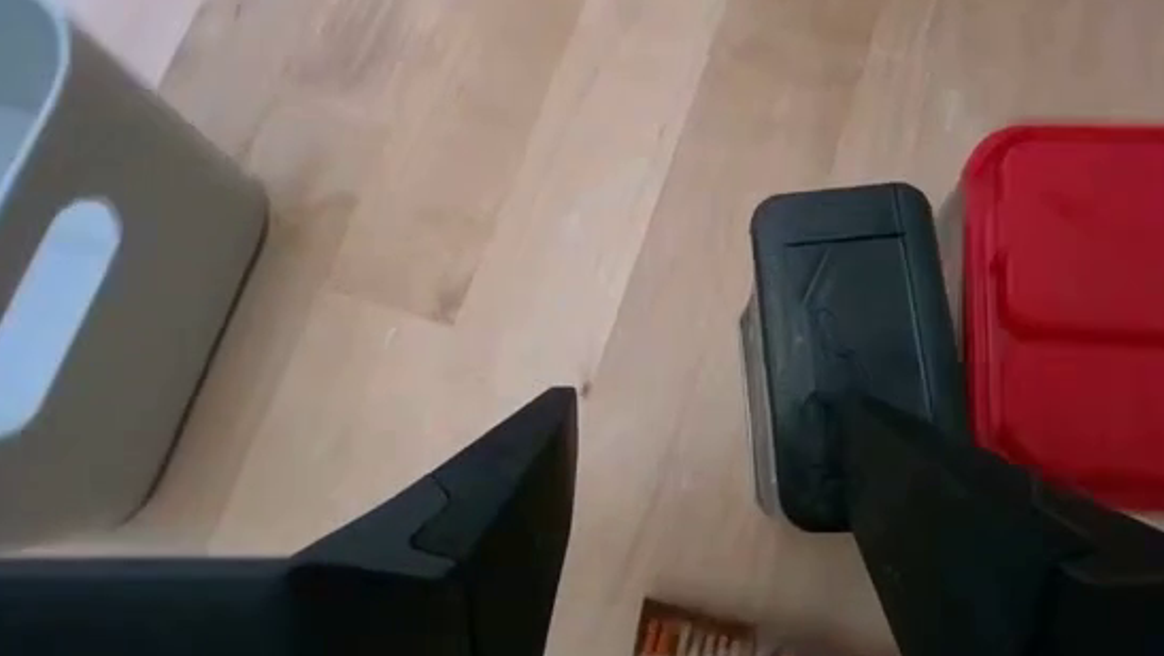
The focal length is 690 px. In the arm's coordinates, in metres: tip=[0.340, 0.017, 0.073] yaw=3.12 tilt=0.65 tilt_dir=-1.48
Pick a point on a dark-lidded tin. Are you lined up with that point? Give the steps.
Dark-lidded tin: pixel (847, 348)
Where the gripper would land if lowered straight down: (703, 466)
Offset right in the picture: about 0.024 m
Offset up in the picture: about 0.014 m
Picture right, in the arm's axes = (cos(yaw), sin(yaw)) = (cos(3.12), sin(3.12)) = (-1.000, 0.022)
Picture up, in the arm's axes = (-sin(yaw), cos(yaw)) = (-0.022, -1.000)
Move = offset right * picture right + offset up * picture up = 0.024 * (-1.000, 0.022) + 0.014 * (-0.022, -1.000) = (-0.024, -0.013) m
Target = tip + move = (0.340, 0.017) + (-0.024, -0.013) = (0.316, 0.004) m
Distance to move = sqrt((-0.024)^2 + (-0.013)^2) = 0.027 m
Lined up (within 0.02 m)? 0.027 >= 0.02, so no
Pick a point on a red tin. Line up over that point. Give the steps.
Red tin: pixel (1135, 314)
Where the gripper would land if lowered straight down: (703, 466)
Offset right in the picture: about 0.069 m
Offset up in the picture: about 0.017 m
Picture right, in the arm's axes = (cos(yaw), sin(yaw)) = (cos(3.12), sin(3.12)) = (-1.000, 0.022)
Picture up, in the arm's axes = (-sin(yaw), cos(yaw)) = (-0.022, -1.000)
Move = offset right * picture right + offset up * picture up = 0.069 * (-1.000, 0.022) + 0.017 * (-0.022, -1.000) = (-0.069, -0.015) m
Target = tip + move = (0.340, 0.017) + (-0.069, -0.015) = (0.271, 0.002) m
Distance to move = sqrt((-0.069)^2 + (-0.015)^2) = 0.071 m
Already lined up (within 0.02 m)? 0.071 >= 0.02, so no
